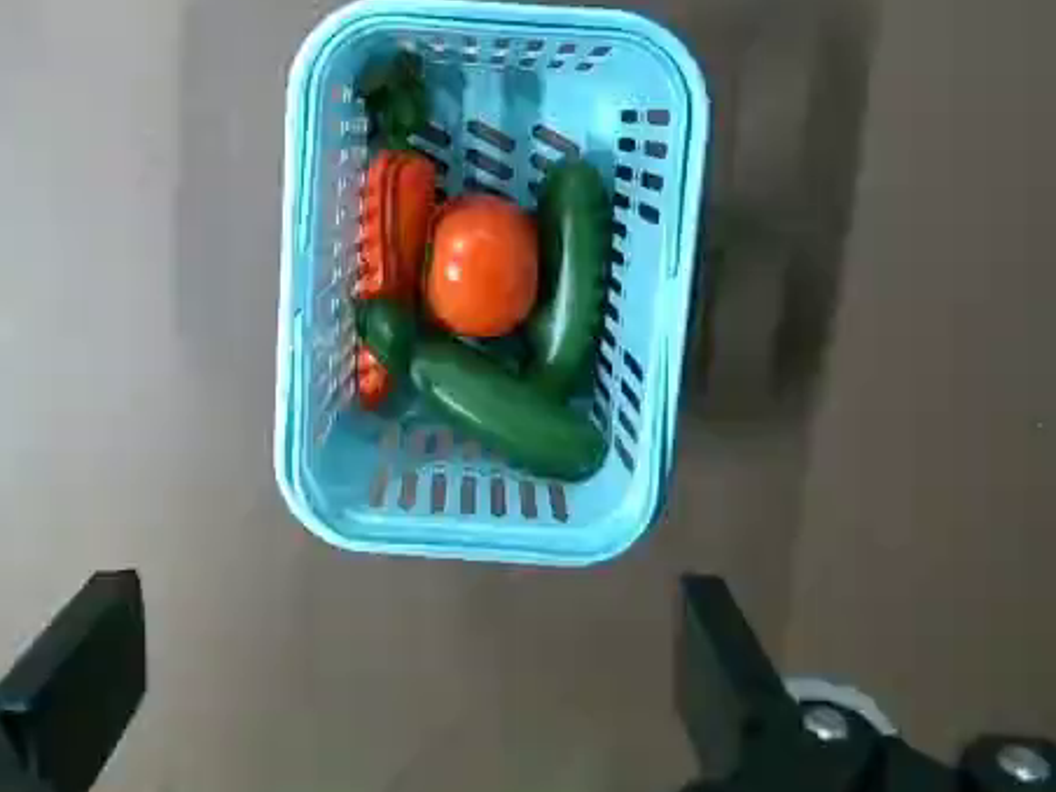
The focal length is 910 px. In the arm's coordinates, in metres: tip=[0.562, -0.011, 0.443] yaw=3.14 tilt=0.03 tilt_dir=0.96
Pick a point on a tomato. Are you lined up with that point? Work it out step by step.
Tomato: at (484, 269)
Going straight down, the gripper lands at: (464, 271)
Error right in the image ≈ 0.012 m
Error up in the image ≈ 0.001 m
Image right, in the arm's axes = (cos(yaw), sin(yaw)) = (cos(3.14), sin(3.14)) = (-1.000, 0.002)
Image up, in the arm's axes = (-sin(yaw), cos(yaw)) = (-0.002, -1.000)
Move = error right × image right + error up × image up = 0.012 × (-1.000, 0.002) + 0.001 × (-0.002, -1.000) = (-0.012, -0.001) m
New position = tip + move = (0.562, -0.011) + (-0.012, -0.001) = (0.550, -0.012) m
Length of the move = √((-0.012)² + (-0.001)²) = 0.012 m
Lined up (within 0.02 m)? 0.012 < 0.02, so yes
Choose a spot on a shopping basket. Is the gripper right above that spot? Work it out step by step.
Shopping basket: at (662, 288)
Going straight down, the gripper lands at: (464, 271)
Error right in the image ≈ 0.099 m
Error up in the image ≈ 0.001 m
Image right, in the arm's axes = (cos(yaw), sin(yaw)) = (cos(3.14), sin(3.14)) = (-1.000, 0.002)
Image up, in the arm's axes = (-sin(yaw), cos(yaw)) = (-0.002, -1.000)
Move = error right × image right + error up × image up = 0.099 × (-1.000, 0.002) + 0.001 × (-0.002, -1.000) = (-0.099, -0.001) m
New position = tip + move = (0.562, -0.011) + (-0.099, -0.001) = (0.463, -0.012) m
Length of the move = √((-0.099)² + (-0.001)²) = 0.099 m
Lined up (within 0.02 m)? 0.099 ≥ 0.02, so no
